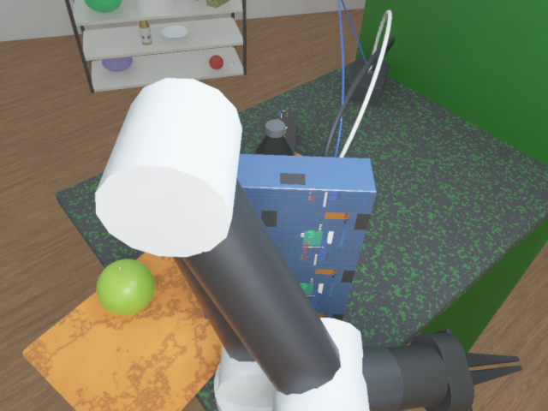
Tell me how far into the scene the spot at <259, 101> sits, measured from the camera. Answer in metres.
2.473
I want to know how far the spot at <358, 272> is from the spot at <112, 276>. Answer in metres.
0.378
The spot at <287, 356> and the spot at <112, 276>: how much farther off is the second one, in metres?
0.275
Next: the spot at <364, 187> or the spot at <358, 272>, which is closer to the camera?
spot at <364, 187>
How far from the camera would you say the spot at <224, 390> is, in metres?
0.510
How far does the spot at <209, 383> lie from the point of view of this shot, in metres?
0.635
